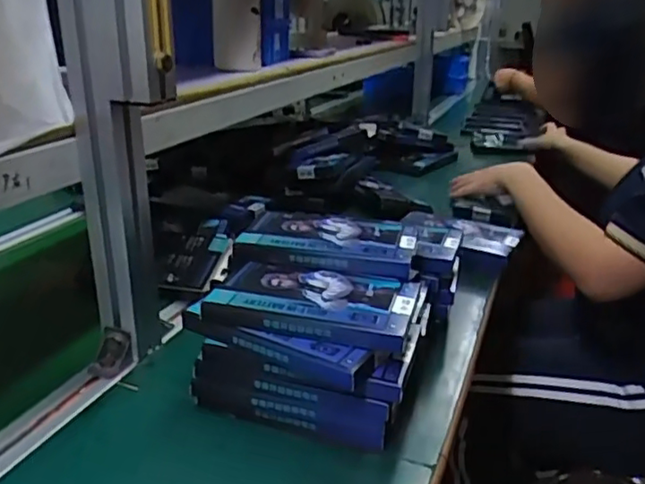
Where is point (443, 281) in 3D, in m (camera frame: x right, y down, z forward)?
(0.129, 0.042, 0.656)

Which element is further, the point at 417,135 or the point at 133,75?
the point at 417,135

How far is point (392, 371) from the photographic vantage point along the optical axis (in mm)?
474

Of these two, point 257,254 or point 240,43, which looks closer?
point 257,254

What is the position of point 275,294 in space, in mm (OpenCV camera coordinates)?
(-39, 43, 508)

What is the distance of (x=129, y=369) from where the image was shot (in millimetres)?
587

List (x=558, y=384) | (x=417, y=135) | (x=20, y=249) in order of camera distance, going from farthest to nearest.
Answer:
(x=417, y=135) → (x=558, y=384) → (x=20, y=249)

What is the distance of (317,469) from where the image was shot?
48.8 centimetres

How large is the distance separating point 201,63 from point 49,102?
22.28 inches

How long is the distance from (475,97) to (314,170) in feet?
3.362

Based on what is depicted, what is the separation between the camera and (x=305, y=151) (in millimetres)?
1036

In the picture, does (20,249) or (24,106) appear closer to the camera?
(24,106)

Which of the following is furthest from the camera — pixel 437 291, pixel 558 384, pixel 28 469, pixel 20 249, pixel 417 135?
pixel 417 135

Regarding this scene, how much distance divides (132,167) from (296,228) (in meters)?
0.165

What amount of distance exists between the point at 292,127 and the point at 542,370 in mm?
611

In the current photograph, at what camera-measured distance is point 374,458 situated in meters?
0.488

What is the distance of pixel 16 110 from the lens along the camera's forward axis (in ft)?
1.300

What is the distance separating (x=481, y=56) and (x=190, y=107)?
1764 millimetres

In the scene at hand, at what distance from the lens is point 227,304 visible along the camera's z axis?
500 mm

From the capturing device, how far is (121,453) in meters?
0.495

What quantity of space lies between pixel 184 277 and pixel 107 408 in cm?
21.6

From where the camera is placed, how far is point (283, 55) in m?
0.992

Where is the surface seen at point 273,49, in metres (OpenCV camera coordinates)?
(-0.074, -0.290, 0.935)
